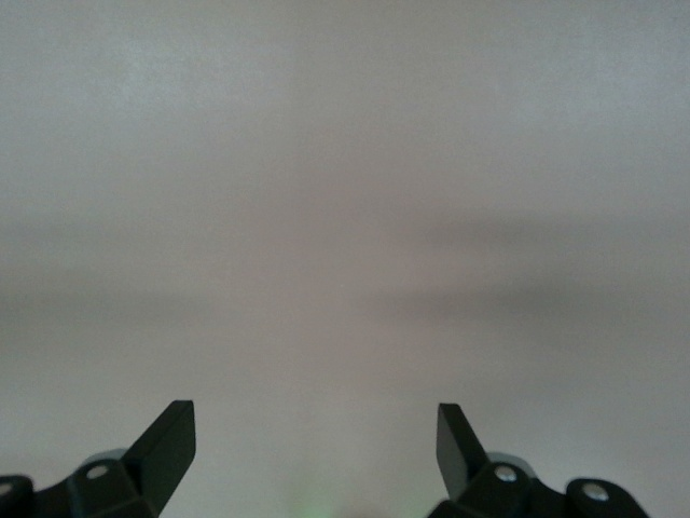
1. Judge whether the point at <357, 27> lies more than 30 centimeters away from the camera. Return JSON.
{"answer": true}
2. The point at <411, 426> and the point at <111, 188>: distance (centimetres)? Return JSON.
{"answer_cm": 47.4}
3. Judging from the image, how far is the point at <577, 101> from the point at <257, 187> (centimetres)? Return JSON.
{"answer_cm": 35.9}
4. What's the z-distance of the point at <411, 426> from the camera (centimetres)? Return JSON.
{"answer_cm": 55.8}
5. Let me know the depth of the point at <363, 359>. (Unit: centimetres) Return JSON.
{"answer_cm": 53.0}
